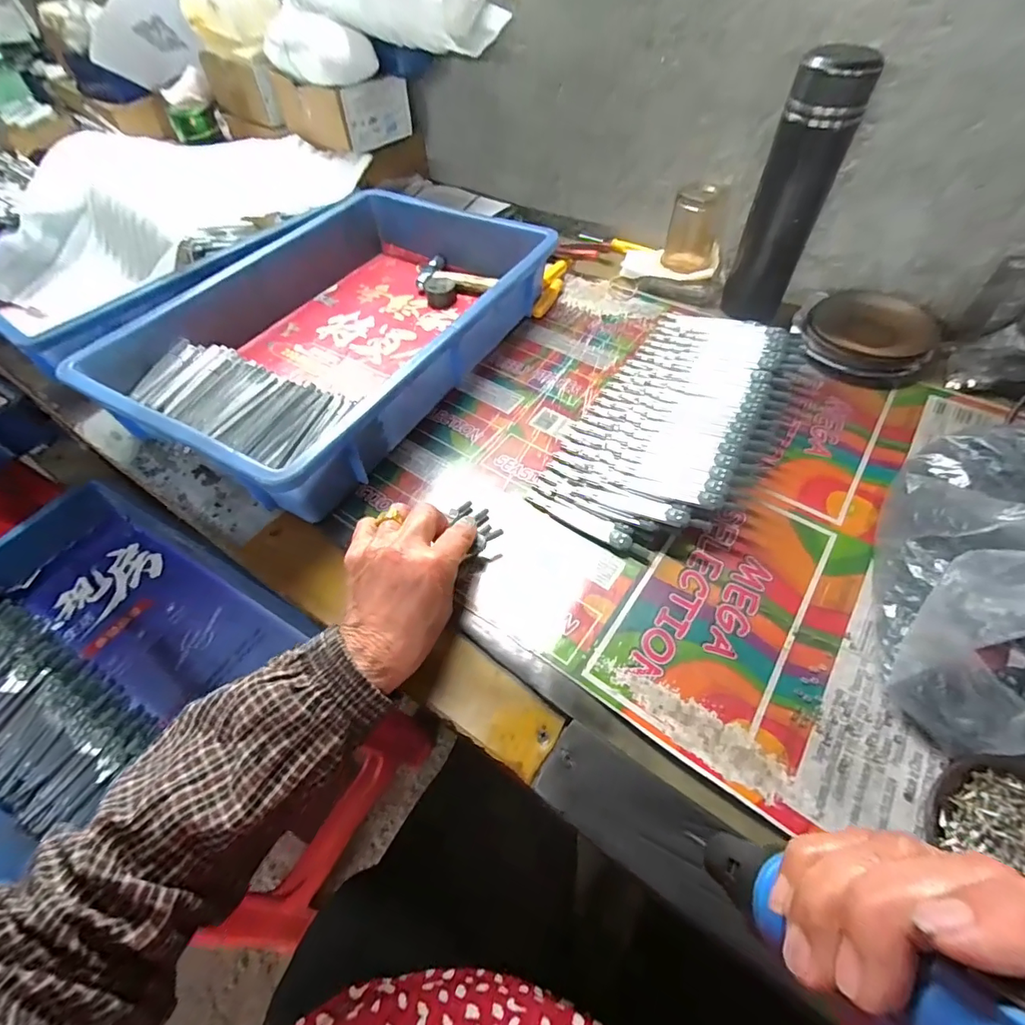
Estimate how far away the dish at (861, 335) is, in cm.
51.9
